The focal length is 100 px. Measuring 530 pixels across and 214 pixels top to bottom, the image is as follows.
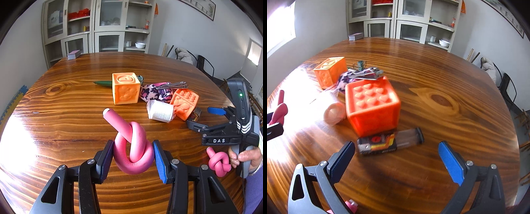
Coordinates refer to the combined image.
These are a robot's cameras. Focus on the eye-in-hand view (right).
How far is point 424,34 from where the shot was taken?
1.00m

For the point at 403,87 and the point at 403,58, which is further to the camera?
the point at 403,58

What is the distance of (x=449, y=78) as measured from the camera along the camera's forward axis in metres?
0.24

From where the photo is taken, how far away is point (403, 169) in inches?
4.19

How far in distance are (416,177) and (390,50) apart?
39.4 cm

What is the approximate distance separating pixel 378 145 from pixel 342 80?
123 millimetres

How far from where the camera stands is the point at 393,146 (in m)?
0.12

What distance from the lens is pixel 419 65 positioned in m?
0.27

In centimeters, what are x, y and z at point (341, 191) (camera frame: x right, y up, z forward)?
(-6.6, -9.3, 8.0)

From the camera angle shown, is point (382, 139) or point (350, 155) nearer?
point (350, 155)

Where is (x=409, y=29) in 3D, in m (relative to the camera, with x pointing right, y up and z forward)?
(0.193, 1.154, 1.065)

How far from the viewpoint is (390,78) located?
0.692 feet

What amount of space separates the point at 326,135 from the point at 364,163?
0.07 metres

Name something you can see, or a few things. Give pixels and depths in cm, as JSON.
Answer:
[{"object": "orange studded rubber cube", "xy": [372, 107], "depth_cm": 9.7}, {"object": "small dark labelled tube", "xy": [389, 143], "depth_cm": 11.6}]

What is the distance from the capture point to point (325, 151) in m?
0.11

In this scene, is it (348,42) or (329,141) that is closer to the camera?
(329,141)

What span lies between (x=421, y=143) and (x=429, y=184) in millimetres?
56

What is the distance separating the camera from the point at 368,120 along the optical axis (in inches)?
4.06
